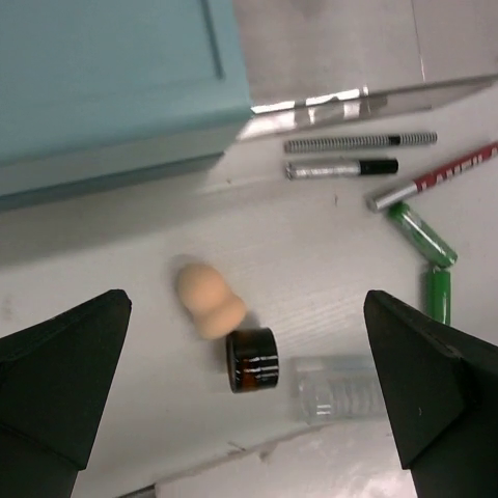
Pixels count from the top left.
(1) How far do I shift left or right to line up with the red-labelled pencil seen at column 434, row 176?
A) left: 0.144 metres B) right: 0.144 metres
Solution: B
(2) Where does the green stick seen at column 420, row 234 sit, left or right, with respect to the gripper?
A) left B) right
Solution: B
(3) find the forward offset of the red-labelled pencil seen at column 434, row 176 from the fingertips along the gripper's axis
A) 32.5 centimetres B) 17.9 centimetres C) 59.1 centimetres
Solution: B
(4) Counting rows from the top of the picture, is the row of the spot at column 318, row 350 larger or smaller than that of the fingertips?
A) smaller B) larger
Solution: B
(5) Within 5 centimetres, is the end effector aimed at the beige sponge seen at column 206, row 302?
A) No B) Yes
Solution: A
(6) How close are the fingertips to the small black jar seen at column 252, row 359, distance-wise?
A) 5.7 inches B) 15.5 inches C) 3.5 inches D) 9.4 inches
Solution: A
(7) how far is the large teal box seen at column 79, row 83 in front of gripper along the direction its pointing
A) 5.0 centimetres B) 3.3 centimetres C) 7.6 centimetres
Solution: A
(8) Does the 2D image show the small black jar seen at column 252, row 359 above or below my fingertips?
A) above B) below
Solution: B
